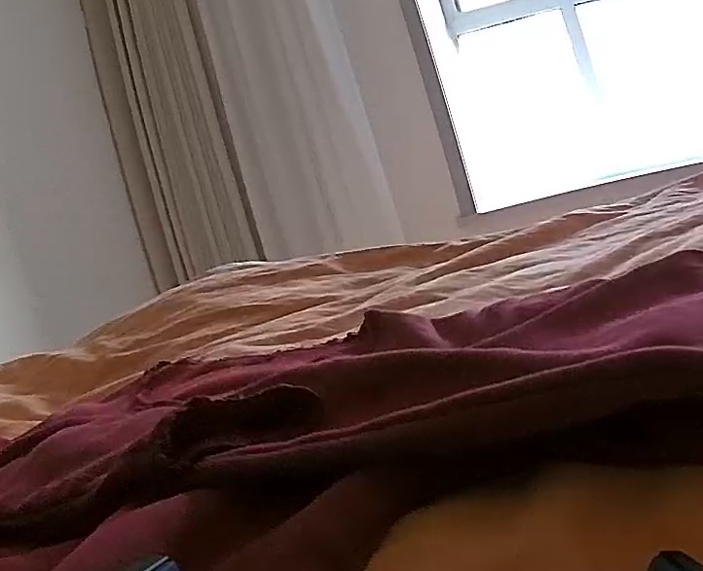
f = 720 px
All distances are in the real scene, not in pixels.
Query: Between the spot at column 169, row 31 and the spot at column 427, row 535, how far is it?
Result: 3.15 m.
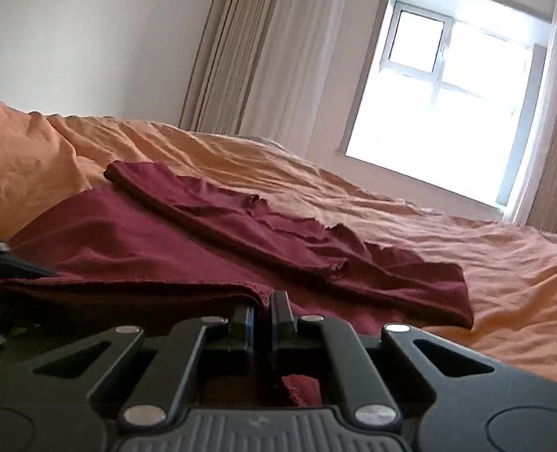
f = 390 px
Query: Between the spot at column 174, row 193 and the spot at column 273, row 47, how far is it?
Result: 2.73 m.
